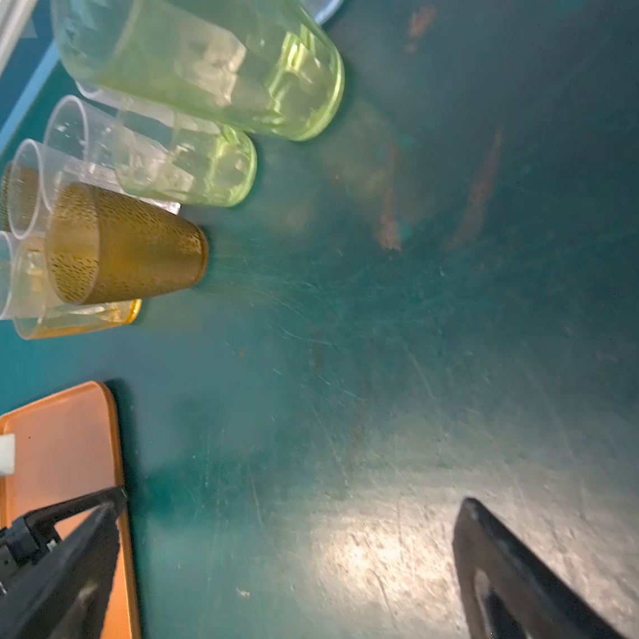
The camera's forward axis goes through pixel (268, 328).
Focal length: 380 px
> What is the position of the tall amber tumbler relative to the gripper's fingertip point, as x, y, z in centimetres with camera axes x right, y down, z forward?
[-9.6, -8.6, 14.6]
